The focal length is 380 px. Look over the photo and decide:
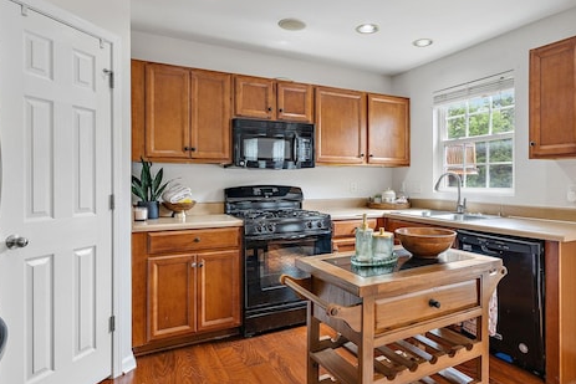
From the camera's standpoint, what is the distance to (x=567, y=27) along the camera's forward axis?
2.54m

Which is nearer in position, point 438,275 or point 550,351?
point 438,275

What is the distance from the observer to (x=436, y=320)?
151 centimetres

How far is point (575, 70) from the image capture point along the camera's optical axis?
87.7 inches

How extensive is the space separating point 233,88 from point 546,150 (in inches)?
95.2

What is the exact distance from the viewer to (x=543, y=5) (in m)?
2.48

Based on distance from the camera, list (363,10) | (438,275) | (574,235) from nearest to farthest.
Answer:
(438,275) < (574,235) < (363,10)

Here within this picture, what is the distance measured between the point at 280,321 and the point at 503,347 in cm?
163

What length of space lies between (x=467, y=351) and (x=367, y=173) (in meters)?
2.84

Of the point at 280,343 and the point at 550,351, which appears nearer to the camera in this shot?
the point at 550,351

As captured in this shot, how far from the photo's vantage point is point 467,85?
11.0ft

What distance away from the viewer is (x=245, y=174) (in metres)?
3.63

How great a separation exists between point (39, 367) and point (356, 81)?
3635 millimetres

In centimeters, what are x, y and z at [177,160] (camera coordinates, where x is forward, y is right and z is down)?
(308, -86, -24)

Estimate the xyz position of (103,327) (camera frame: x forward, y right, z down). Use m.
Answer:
(2.36, -1.09, 0.81)

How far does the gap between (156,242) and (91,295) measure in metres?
0.53

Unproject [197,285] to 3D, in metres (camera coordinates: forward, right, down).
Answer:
(2.82, -0.65, 0.68)

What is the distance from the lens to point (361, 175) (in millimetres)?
4232

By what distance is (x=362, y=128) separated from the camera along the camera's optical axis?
3.80 metres

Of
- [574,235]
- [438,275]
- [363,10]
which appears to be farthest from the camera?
[363,10]

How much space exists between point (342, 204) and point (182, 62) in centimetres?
210

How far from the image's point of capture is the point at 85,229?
7.37 feet
